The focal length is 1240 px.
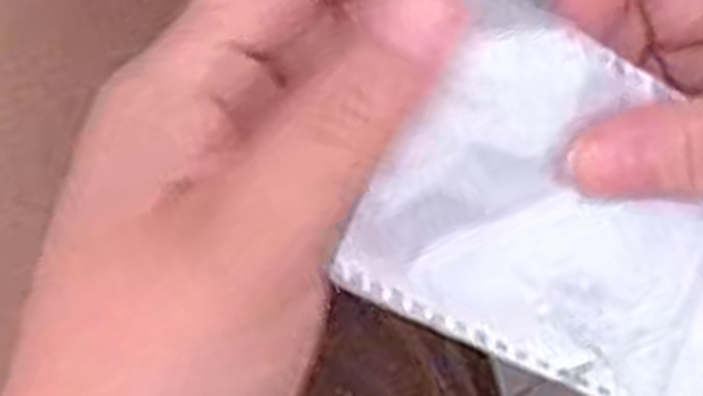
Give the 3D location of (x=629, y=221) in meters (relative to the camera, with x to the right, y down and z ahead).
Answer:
(0.061, 0.005, 0.271)

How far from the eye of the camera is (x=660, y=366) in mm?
268

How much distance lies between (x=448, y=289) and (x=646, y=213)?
0.161ft

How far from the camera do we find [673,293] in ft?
0.888

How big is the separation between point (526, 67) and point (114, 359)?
0.103 metres

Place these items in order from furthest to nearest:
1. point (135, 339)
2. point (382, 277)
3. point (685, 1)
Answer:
point (685, 1)
point (382, 277)
point (135, 339)

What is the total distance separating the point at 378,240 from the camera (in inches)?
9.91

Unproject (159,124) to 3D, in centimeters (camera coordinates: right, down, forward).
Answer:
(-3.6, -1.4, 23.6)

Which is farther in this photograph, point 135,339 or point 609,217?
point 609,217

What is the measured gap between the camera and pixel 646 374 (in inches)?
10.54

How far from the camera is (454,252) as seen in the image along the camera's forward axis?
259 mm

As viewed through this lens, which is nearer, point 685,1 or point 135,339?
point 135,339

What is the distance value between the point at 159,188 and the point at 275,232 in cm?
2.3

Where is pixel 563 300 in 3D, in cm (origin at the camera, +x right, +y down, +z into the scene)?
(4.5, 2.2, 26.7)

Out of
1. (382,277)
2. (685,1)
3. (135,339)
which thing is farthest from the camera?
(685,1)

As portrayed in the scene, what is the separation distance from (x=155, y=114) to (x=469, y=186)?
67 millimetres

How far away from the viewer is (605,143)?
0.839 feet

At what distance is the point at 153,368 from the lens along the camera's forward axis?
0.223 m

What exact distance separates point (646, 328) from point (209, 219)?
0.103m

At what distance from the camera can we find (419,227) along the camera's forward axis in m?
0.256

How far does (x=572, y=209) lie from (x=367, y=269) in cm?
4.8

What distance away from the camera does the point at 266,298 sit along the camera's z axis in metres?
0.225
